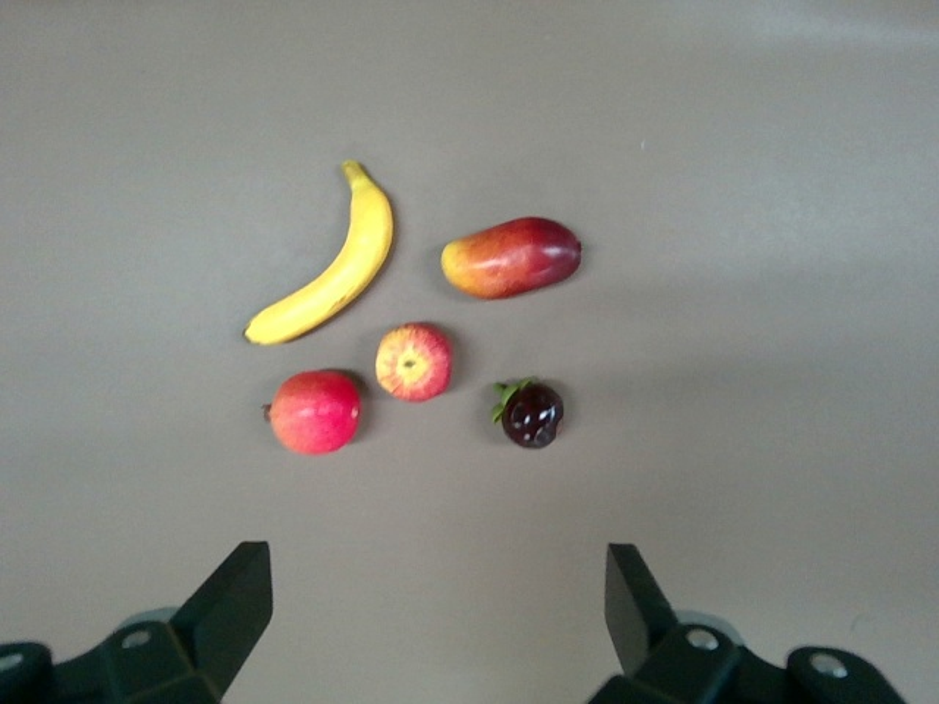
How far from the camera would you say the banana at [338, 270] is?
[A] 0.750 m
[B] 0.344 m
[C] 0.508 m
C
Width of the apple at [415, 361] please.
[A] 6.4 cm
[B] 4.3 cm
A
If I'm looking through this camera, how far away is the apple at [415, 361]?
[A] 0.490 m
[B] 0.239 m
A
